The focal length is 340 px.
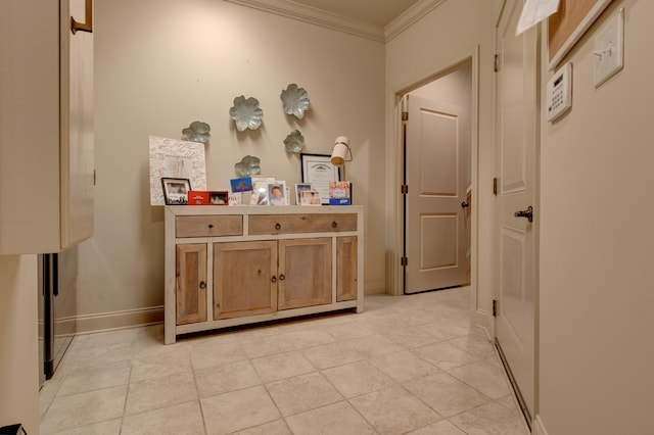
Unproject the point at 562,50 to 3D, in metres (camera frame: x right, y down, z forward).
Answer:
(0.69, -0.49, 1.01)

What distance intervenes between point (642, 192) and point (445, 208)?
3.22 metres

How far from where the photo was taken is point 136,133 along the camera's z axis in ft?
8.48

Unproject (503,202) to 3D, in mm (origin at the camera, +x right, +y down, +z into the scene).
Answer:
(1024, -86, 1997)

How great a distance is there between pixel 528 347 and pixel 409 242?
2174 millimetres

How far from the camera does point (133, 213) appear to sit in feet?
8.45

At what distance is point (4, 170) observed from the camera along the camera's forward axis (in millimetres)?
577

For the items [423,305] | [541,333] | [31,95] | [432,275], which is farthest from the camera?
[432,275]

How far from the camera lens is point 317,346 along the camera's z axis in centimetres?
218

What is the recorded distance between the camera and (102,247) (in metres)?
2.50

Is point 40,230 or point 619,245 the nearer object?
point 40,230

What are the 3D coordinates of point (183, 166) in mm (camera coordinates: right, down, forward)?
(-1105, -389, 2646)

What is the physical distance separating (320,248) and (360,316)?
0.66 metres

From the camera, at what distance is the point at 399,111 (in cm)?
352

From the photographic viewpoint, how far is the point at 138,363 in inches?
76.7

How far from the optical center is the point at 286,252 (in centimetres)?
261

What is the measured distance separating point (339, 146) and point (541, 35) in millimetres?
1822

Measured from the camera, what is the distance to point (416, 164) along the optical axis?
3598 mm

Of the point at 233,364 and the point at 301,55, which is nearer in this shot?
the point at 233,364

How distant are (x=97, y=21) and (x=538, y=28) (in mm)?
2799

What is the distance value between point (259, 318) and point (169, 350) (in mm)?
618

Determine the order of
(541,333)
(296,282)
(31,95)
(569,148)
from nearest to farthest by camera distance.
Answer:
(31,95) → (569,148) → (541,333) → (296,282)

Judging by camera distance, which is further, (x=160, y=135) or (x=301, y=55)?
(x=301, y=55)
